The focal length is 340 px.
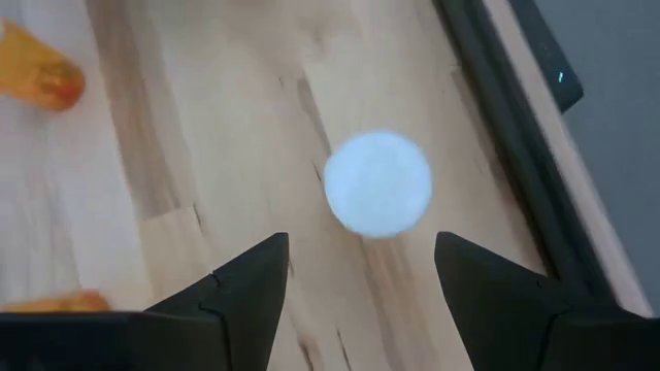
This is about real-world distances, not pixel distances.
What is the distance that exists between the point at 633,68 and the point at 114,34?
142.1 cm

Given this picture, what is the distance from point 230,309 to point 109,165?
0.669 ft

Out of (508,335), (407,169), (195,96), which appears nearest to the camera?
(508,335)

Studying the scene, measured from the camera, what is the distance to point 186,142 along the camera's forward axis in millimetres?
217

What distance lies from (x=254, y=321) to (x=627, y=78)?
1.427m

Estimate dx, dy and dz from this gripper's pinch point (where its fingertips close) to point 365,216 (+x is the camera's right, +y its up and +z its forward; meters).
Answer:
(0.003, 0.006, 0.030)

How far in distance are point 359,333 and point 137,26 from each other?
0.826ft

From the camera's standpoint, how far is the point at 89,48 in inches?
9.08

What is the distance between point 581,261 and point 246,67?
230 millimetres

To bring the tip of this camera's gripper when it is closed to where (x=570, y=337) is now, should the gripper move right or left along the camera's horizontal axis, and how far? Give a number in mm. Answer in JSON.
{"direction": "right", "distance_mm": 28}

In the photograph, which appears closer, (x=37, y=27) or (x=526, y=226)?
(x=526, y=226)

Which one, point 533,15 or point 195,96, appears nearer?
point 195,96

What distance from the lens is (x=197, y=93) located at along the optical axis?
22.1 centimetres

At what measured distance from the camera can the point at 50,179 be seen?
217mm

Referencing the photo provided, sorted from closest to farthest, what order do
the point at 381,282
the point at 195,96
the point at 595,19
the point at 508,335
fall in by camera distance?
1. the point at 508,335
2. the point at 381,282
3. the point at 195,96
4. the point at 595,19

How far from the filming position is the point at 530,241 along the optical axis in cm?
19.6

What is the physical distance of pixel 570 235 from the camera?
0.594 feet

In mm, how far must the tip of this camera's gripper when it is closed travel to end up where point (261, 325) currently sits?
43

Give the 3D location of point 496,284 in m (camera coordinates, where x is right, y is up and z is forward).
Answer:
(0.036, -0.021, 0.072)

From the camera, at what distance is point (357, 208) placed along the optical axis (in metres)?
0.139

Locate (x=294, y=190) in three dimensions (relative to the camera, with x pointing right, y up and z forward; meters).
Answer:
(-0.023, -0.002, 0.208)

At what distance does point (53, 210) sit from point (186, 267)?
0.098m

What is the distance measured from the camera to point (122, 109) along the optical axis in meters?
0.222

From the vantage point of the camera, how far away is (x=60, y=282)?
206mm

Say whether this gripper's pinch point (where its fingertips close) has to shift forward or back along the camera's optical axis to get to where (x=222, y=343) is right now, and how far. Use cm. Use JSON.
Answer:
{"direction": "back", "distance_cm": 5.1}

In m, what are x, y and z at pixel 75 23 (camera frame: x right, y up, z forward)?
(-0.181, 0.116, 0.234)

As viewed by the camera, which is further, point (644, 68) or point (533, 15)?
point (644, 68)
